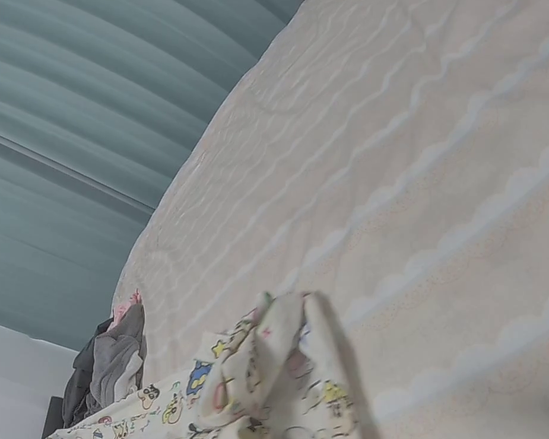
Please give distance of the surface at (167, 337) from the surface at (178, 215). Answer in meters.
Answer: Approx. 0.483 m.
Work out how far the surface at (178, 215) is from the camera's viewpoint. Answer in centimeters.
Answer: Approx. 92.7 cm.
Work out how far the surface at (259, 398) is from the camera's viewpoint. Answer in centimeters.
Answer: Approx. 20.1 cm.
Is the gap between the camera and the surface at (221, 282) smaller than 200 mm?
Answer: Nope.
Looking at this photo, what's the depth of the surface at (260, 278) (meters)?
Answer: Approx. 0.357 m.
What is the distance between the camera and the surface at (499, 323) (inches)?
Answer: Approx. 5.5 in.
